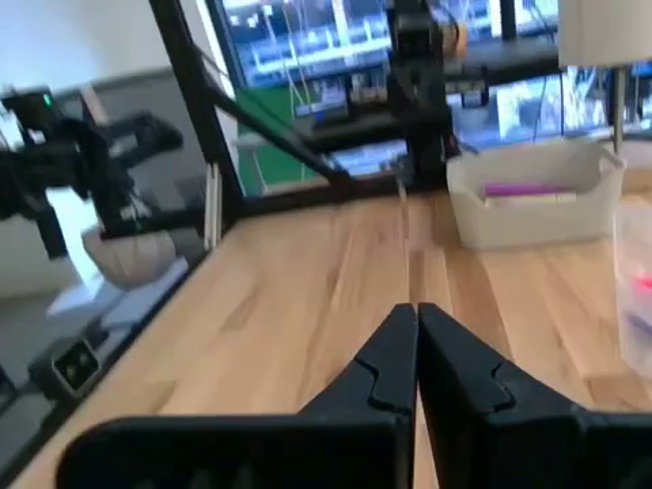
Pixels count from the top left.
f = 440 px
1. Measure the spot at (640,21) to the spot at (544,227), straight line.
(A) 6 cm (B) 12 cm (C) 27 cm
(C)
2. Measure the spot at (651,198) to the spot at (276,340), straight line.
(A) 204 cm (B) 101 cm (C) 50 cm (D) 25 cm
(C)
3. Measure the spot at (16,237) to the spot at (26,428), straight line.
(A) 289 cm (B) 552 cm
(A)
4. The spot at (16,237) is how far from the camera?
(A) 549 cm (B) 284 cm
(B)
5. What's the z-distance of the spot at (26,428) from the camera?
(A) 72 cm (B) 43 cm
(B)
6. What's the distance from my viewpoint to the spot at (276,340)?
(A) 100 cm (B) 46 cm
(B)
